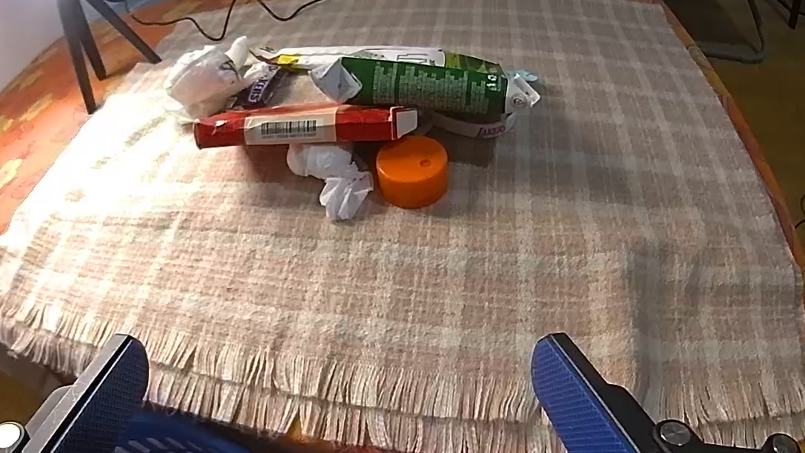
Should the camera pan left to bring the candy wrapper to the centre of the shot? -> yes
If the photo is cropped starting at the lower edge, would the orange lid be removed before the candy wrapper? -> yes
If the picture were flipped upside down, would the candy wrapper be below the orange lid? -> yes
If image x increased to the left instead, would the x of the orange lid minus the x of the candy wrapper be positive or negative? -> negative
